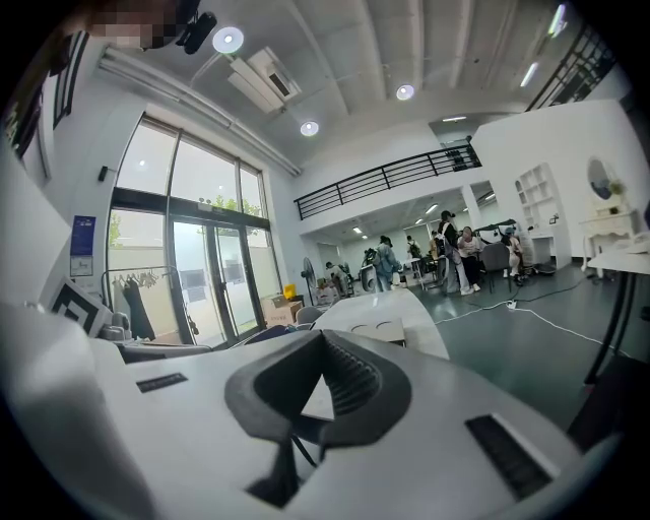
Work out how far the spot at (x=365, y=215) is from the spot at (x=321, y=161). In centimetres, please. ~248.1 cm
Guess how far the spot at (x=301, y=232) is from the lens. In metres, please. It's roughly 5.076 m from the lens.
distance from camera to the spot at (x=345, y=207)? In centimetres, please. That's 449.7 cm.
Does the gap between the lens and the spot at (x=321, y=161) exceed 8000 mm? No
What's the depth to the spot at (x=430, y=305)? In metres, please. Depth: 2.290 m.
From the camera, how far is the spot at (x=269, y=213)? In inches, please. Depth: 162.9 in.
